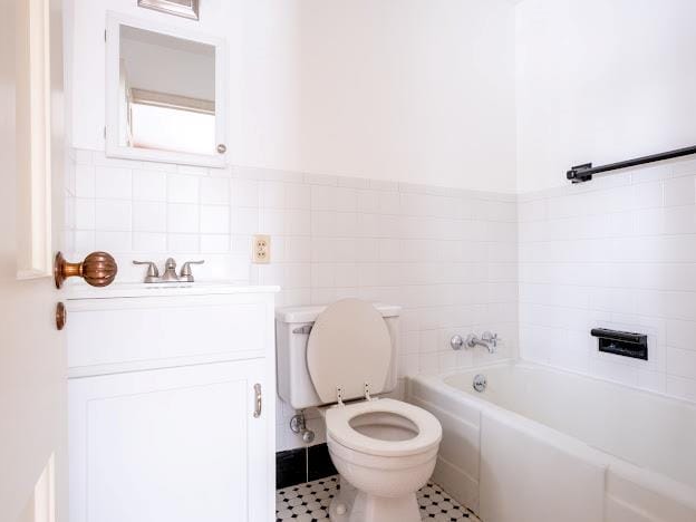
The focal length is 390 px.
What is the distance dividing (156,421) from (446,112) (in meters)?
1.93

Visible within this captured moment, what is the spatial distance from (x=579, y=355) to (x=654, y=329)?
372 mm

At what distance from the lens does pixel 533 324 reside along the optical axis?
7.24ft

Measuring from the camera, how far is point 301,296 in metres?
1.73

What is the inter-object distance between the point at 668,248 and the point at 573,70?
1.02m

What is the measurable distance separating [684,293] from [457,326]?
96cm

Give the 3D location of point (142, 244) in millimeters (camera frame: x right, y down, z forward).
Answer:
(-770, -61, 1447)

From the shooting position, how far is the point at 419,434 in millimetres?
1294

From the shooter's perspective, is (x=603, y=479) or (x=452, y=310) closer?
(x=603, y=479)

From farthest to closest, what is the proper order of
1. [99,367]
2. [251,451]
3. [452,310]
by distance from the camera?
1. [452,310]
2. [251,451]
3. [99,367]

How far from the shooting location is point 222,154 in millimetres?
1567

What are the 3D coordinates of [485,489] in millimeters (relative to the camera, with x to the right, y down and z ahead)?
(537, 889, 1509)

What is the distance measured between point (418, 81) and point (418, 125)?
22 cm

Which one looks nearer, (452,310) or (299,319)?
(299,319)

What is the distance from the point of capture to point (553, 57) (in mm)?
2099

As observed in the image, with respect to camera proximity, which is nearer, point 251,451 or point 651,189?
point 251,451

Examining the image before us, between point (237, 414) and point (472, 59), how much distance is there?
214 centimetres

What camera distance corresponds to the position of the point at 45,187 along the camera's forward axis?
47cm

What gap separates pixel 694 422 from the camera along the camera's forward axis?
1.49m

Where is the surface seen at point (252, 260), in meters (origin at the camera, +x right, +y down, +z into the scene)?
(-0.40, 0.00, 1.62)

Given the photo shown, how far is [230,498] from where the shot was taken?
1.12 meters

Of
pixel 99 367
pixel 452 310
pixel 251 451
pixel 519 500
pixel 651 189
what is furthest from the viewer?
pixel 452 310

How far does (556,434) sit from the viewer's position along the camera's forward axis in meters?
1.31
